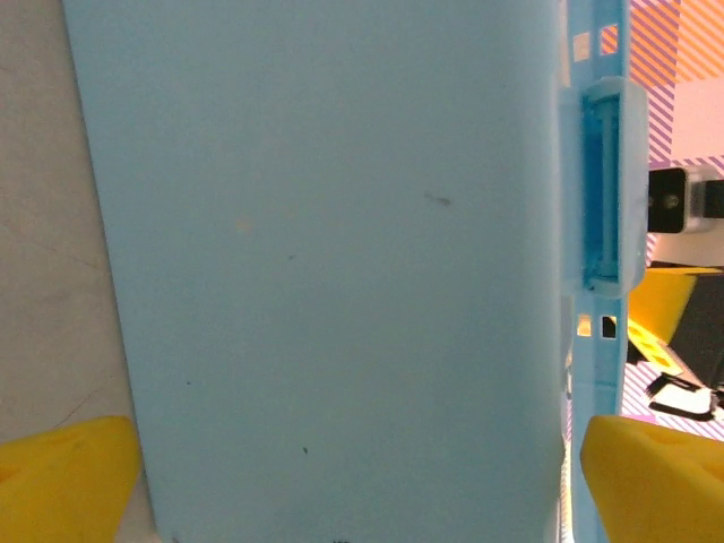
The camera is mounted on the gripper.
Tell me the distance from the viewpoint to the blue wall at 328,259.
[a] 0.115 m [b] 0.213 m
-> a
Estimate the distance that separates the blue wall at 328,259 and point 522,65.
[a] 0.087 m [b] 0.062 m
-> b
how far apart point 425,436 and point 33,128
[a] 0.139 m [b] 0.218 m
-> a
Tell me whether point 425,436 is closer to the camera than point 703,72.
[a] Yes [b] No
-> a
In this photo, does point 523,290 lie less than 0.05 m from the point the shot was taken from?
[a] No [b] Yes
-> a
